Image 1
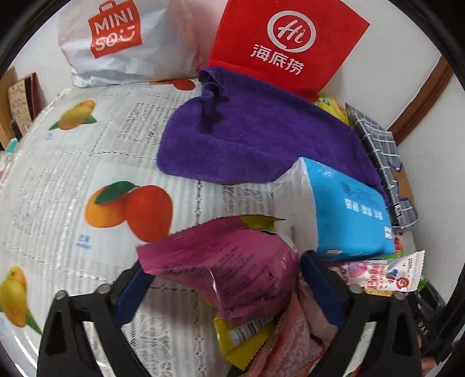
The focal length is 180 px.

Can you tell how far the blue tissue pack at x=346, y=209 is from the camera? Roughly 12.9 cm from the viewpoint.
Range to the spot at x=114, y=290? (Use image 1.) 6.4 cm, roughly.
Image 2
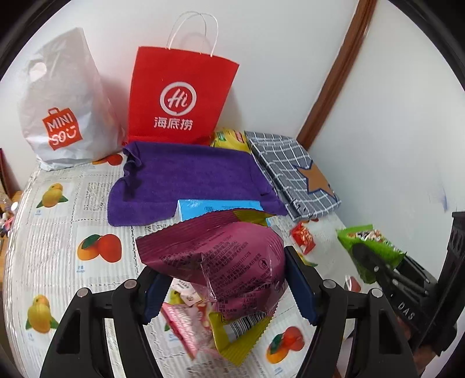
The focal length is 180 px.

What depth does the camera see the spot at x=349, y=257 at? That's 40.4 cm.
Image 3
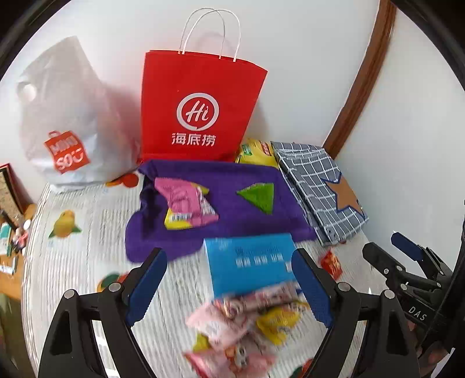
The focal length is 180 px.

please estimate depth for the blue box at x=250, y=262 24.4 cm or so.
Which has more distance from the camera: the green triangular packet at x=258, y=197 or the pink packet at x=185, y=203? The more distant is the green triangular packet.
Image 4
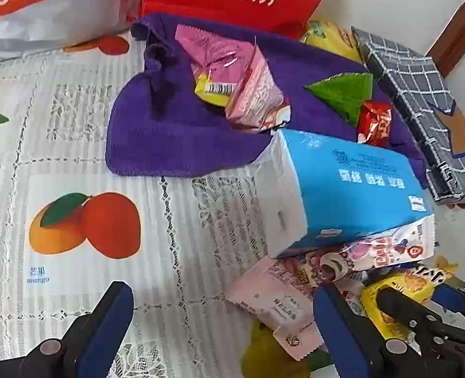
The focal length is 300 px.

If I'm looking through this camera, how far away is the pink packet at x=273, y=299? 18.6 cm from the camera.
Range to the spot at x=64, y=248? It's about 17.6 cm away.
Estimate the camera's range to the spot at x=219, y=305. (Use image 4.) Approximately 19.1 cm.
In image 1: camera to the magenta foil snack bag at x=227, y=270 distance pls Looks like 7.9 cm.
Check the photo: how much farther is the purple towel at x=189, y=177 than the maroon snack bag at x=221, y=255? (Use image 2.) Something like 32.3 cm.
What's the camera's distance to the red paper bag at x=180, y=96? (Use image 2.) Approximately 34.1 cm.
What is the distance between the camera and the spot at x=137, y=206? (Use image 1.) About 13.8 cm from the camera.
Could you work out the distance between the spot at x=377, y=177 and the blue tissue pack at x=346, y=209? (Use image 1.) Best guess: 21.9 cm.
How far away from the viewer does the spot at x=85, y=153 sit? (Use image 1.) The camera is 14.0 cm from the spot at x=85, y=153.
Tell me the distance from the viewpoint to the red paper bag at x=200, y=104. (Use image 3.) 30.5 cm.
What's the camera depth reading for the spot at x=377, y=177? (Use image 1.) Close to 24.6 cm.
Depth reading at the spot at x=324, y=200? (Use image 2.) Close to 51.0 cm.
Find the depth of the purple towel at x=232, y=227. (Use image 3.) Depth: 34.7 cm.
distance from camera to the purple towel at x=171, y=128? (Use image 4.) About 21.4 cm from the camera.
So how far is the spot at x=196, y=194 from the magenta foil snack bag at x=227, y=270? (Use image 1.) Estimated: 9.6 cm.
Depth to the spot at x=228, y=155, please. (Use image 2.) 49.4 cm.
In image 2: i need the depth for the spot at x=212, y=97 Estimated at 36.8 cm.
